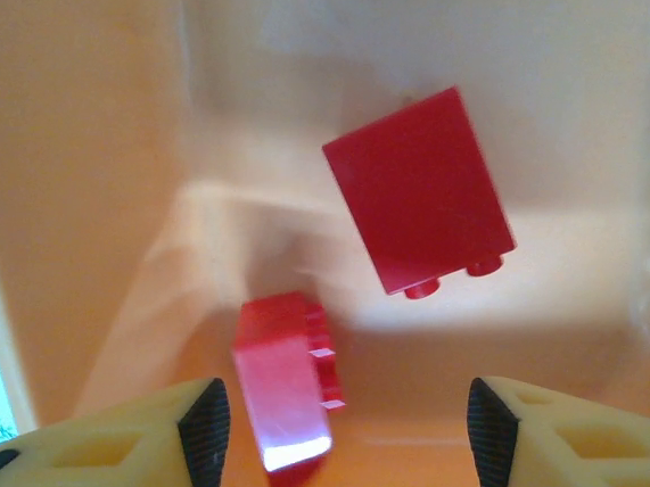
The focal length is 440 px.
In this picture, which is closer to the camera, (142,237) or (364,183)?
(364,183)

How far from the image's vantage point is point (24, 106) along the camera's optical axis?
88 mm

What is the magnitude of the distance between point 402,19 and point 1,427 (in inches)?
8.27

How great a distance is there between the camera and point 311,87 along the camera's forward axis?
124 millimetres

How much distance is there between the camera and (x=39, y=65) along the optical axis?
0.298ft

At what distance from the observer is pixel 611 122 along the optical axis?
0.114 metres

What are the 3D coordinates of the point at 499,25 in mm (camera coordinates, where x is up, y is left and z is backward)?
(57, -45, -112)

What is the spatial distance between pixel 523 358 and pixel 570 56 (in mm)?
87

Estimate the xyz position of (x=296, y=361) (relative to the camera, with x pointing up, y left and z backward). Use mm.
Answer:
(-30, 7, -113)

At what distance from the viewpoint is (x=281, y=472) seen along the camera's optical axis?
0.136 meters

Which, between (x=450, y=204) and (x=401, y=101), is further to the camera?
(x=401, y=101)

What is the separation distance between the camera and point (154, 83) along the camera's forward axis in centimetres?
12.4

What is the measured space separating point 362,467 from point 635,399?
3.31 inches

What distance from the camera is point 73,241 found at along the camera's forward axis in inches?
3.88

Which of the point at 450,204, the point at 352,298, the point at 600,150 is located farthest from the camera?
the point at 352,298

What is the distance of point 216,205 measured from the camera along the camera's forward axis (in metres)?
0.137

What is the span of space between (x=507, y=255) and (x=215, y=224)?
0.290ft

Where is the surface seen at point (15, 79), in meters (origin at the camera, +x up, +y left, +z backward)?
(0.032, 0.059, -0.086)

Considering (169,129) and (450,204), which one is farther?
(169,129)

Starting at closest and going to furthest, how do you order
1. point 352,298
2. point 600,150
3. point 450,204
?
point 450,204 < point 600,150 < point 352,298

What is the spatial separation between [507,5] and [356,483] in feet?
0.465

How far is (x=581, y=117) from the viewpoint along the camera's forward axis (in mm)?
115

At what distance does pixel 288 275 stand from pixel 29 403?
0.073 meters
